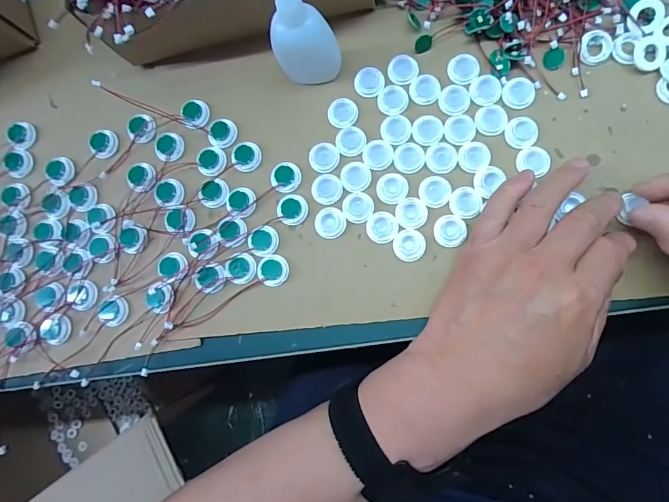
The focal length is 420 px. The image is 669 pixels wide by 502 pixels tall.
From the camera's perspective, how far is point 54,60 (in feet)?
1.222

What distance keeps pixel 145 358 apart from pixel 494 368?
0.250 meters

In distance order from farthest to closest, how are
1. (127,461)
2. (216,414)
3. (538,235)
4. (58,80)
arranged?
(216,414) > (127,461) > (58,80) > (538,235)

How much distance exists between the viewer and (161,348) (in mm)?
321

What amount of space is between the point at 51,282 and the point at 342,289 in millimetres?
221

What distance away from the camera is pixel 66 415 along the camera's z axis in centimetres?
108.5

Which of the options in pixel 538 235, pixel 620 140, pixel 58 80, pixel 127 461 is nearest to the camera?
pixel 538 235

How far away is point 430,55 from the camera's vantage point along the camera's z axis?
31.6 centimetres

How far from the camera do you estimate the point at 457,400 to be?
9.75 inches

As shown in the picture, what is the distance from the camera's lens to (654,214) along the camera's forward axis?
0.817 feet

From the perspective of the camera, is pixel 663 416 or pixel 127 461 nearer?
pixel 663 416

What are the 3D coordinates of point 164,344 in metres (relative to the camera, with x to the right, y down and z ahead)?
(-0.124, 0.069, 0.321)

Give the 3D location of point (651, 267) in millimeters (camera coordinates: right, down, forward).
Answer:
(212, 11, 269)

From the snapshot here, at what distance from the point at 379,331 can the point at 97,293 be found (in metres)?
0.216

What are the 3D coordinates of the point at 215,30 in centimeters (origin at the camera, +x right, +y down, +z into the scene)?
(-9.6, -17.9, 35.1)

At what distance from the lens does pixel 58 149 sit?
36.5 centimetres

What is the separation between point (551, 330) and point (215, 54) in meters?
0.340

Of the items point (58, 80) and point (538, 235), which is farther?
point (58, 80)

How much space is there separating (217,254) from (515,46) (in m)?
0.264

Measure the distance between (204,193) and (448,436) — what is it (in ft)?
0.788

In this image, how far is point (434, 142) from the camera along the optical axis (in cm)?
30.7

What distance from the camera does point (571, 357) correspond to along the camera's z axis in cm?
23.0

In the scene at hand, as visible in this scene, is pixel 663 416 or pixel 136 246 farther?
pixel 663 416
